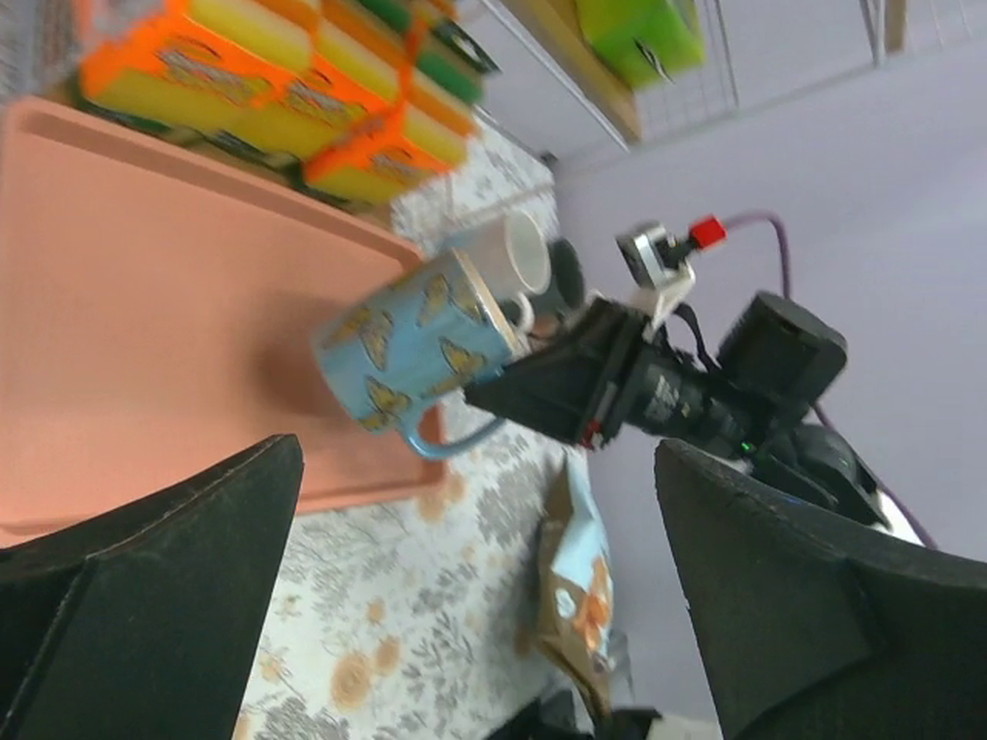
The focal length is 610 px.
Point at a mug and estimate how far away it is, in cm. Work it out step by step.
Position in the image: (429, 335)
Edges: (351, 416), (504, 317)
Apparent size = sqrt((504 - 351)^2 + (416 - 317)^2) = 182 px
Real size ≈ 11.7 cm
Distance = focal length * real size / apparent size = 610 * 11.7 / 182 = 39.2 cm
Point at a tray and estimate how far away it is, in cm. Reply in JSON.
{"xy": [170, 278], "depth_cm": 37.0}
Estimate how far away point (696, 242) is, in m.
0.387
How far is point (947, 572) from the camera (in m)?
0.066
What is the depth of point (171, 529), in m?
0.089
